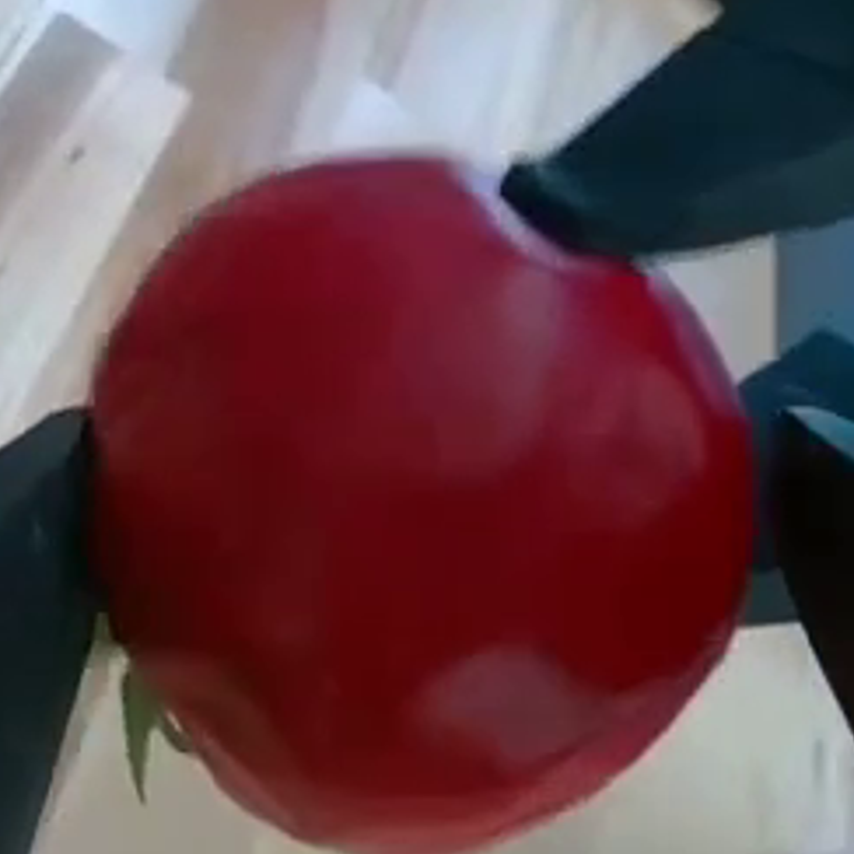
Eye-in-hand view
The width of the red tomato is 57 millimetres.
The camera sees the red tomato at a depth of 85 millimetres.
